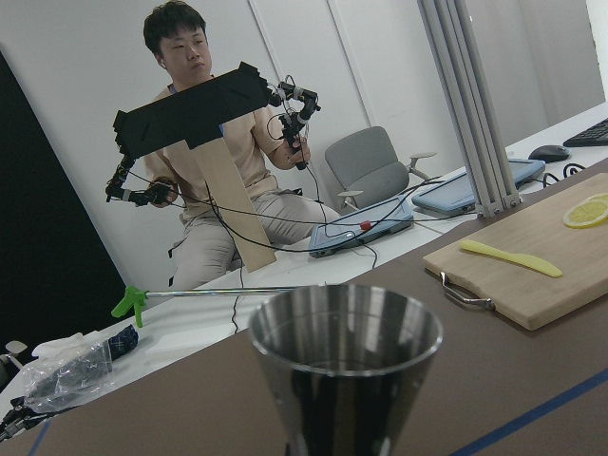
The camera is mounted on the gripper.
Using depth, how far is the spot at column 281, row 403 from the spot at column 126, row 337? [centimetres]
102.3 cm
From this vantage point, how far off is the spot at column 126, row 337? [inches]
Roughly 43.0 in.
